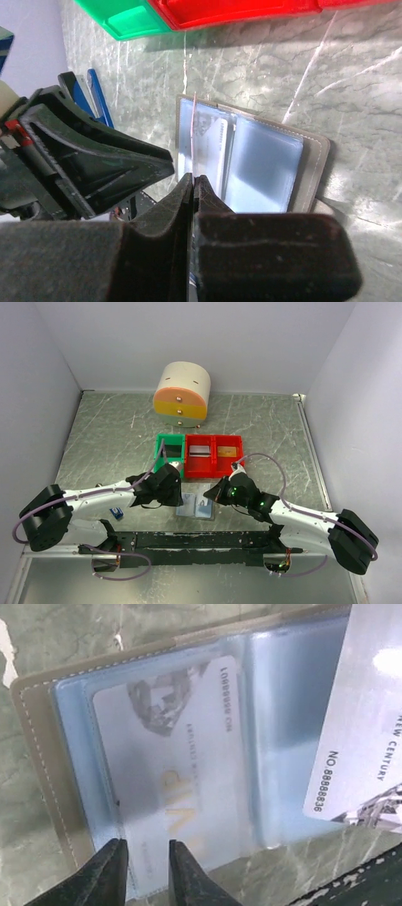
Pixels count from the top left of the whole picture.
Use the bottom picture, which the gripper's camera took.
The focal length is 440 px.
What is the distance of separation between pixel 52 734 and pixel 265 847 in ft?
0.365

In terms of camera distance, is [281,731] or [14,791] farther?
[281,731]

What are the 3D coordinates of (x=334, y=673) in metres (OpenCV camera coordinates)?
(0.054, -0.033, 0.185)

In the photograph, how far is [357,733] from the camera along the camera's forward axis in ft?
0.459

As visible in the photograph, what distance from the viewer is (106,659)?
149 millimetres

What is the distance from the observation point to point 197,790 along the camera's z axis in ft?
0.560

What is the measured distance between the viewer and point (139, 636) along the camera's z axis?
0.152 meters

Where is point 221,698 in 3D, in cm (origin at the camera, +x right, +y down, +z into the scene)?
(0.7, -2.1, 16.3)

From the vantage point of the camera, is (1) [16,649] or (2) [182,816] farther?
(2) [182,816]

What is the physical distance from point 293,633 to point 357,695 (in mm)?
49

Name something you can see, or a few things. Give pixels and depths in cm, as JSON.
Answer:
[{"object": "card holder", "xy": [49, 751], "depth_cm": 14.7}]

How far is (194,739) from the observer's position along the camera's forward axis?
0.163m

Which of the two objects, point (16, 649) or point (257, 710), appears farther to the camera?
point (257, 710)

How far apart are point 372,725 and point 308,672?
4.9cm

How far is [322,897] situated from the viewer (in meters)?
0.246

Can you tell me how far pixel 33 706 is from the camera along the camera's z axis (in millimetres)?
140

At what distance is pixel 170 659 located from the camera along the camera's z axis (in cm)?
15.2

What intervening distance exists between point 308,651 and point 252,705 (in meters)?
0.031
